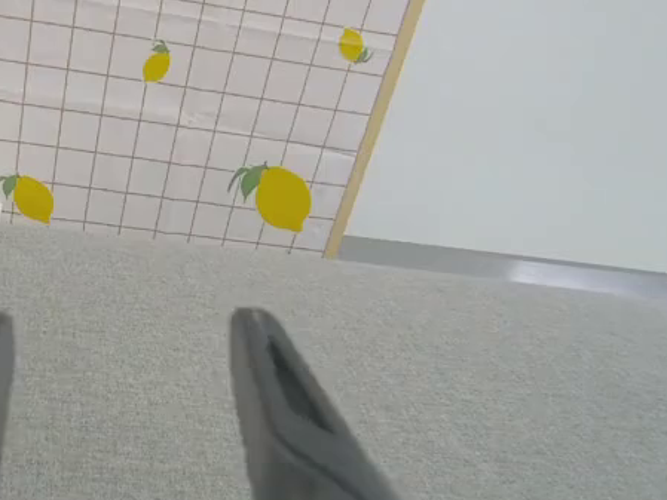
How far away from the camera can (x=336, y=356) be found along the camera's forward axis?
0.378 meters

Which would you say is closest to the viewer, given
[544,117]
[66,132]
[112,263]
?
[112,263]

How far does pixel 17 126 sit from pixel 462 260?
0.823 m

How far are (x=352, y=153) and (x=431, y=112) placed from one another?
25.9 cm

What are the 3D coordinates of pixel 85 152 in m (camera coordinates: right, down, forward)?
(-0.309, -0.130, 0.900)

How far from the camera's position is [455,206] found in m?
1.337

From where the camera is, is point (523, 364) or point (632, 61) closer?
point (523, 364)

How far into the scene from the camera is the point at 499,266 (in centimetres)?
141.4

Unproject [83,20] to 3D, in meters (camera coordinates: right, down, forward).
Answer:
(-0.284, -0.275, 0.826)

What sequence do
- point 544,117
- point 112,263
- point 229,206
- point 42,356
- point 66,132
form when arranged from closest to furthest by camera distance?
point 42,356
point 112,263
point 66,132
point 229,206
point 544,117

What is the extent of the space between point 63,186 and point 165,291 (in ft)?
1.940

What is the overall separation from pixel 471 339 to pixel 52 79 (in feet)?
2.047

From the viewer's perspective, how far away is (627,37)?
1286mm

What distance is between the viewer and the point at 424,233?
52.95 inches

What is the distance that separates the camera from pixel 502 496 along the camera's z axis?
322mm

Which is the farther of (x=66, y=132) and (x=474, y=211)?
(x=474, y=211)

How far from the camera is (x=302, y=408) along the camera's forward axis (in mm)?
96

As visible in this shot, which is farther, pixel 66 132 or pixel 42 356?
pixel 66 132

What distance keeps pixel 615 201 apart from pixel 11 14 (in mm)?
1057

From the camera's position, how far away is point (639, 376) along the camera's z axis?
18.28 inches

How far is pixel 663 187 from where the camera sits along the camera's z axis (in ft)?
4.765

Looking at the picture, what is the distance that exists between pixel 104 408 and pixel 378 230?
3.432 ft

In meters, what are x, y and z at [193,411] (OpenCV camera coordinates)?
(-0.056, 0.067, 0.301)
